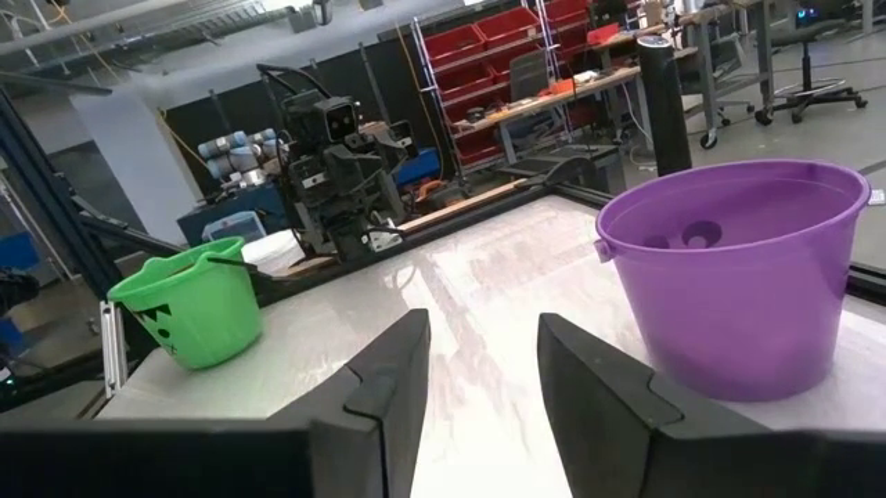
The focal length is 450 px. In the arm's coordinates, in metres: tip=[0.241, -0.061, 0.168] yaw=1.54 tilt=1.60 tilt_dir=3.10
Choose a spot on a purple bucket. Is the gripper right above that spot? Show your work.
Purple bucket: at (733, 274)
Spot straight below the gripper: below the image
Error right in the image: about 0.120 m
Error up in the image: about 0.122 m
Image right, in the arm's axes = (cos(yaw), sin(yaw)) = (cos(1.54), sin(1.54)) = (0.031, 1.000)
Image up, in the arm's axes = (-sin(yaw), cos(yaw)) = (-1.000, 0.031)
Move = error right * image right + error up * image up = 0.120 * (0.031, 1.000) + 0.122 * (-1.000, 0.031) = (-0.118, 0.124) m
Target = tip + move = (0.241, -0.061) + (-0.118, 0.124) = (0.123, 0.063) m
Distance to move = sqrt((-0.118)^2 + 0.124^2) = 0.171 m
Lined up (within 0.02 m)? 0.171 >= 0.02, so no
